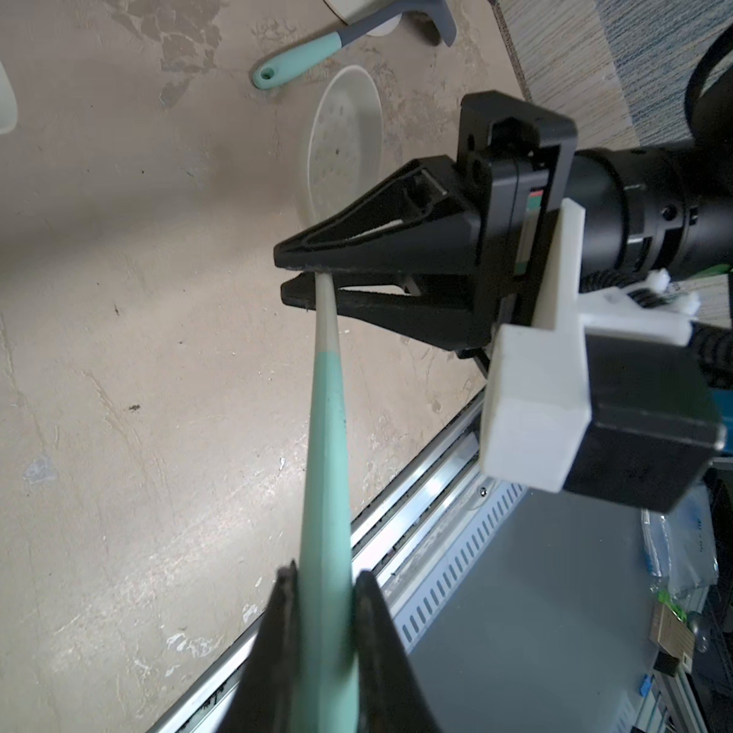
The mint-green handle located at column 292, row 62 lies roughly 40.9 cm from the fingertips.
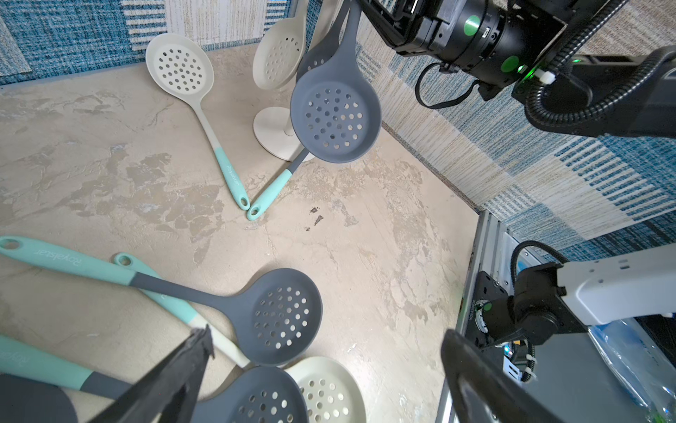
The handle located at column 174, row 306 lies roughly 24.2 cm from the fingertips.
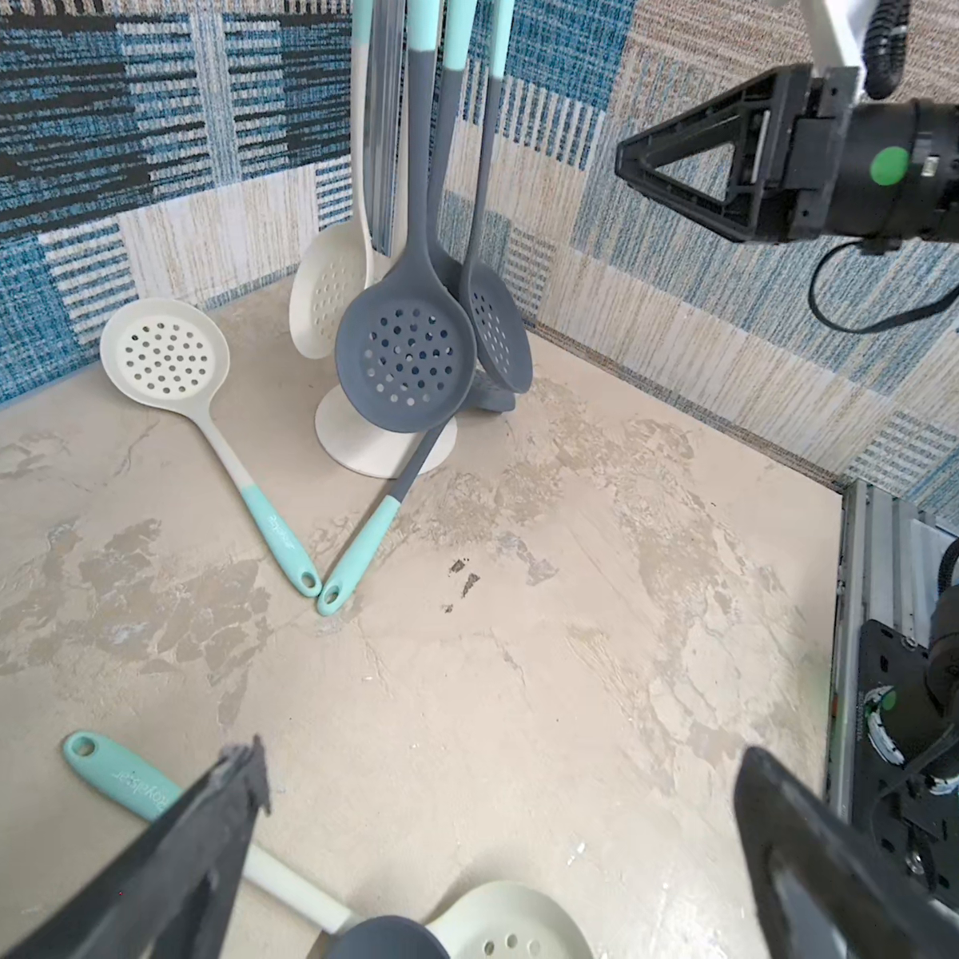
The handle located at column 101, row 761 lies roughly 32.1 cm from the fingertips.
